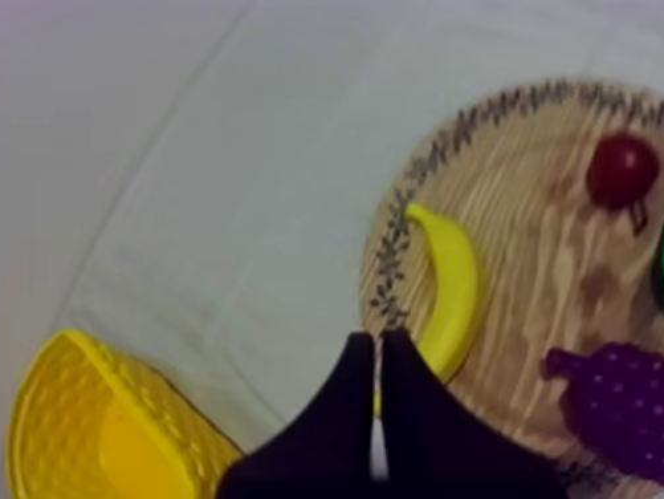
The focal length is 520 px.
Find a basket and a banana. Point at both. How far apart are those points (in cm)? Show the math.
Basket: at (90, 430), depth ≈ 45.1 cm
Banana: at (451, 285), depth ≈ 35.3 cm
Gap across the image ≈ 38.0 cm
Depth gap = 45.1 - 35.3 = 9.8 cm
Distance = √(gap across the image² + depth gap²) = √(38.0² + 9.8²) = 39.2 cm
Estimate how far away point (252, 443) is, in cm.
41.0
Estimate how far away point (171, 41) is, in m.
0.53
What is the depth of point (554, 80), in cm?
40.6
